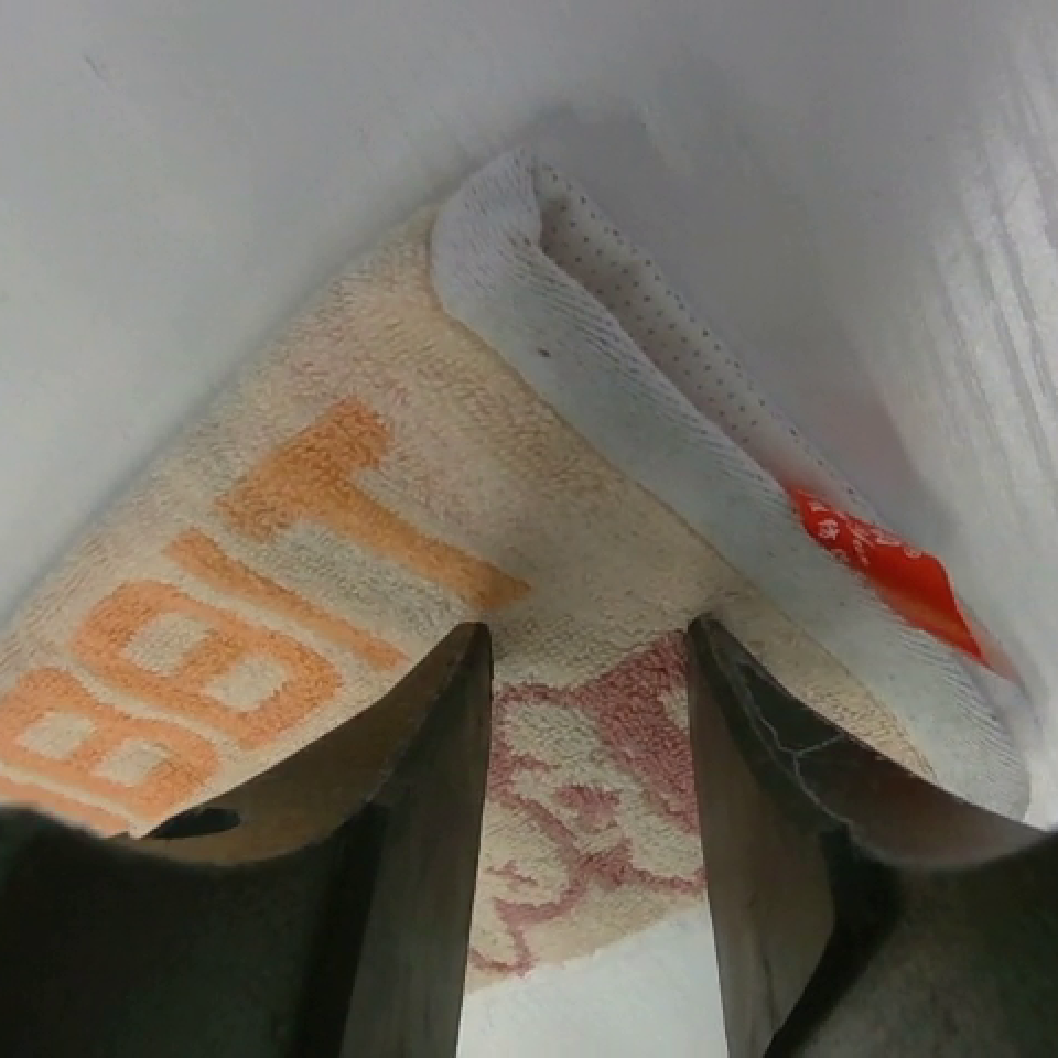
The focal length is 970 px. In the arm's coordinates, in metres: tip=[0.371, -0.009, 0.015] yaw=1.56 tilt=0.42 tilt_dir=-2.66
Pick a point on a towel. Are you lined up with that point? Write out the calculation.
Towel: at (501, 452)
Where the gripper would land: (591, 616)
Offset right in the image ≈ -0.013 m
Offset up in the image ≈ 0.029 m
Image right, in the arm's axes = (cos(yaw), sin(yaw)) = (cos(1.56), sin(1.56)) = (0.011, 1.000)
Image up, in the arm's axes = (-sin(yaw), cos(yaw)) = (-1.000, 0.011)
Move = offset right * image right + offset up * image up = -0.013 * (0.011, 1.000) + 0.029 * (-1.000, 0.011) = (-0.029, -0.013) m
Target = tip + move = (0.371, -0.009) + (-0.029, -0.013) = (0.342, -0.022) m
Length of the move = sqrt((-0.029)^2 + (-0.013)^2) = 0.032 m
Lined up (within 0.02 m)? 0.032 >= 0.02, so no
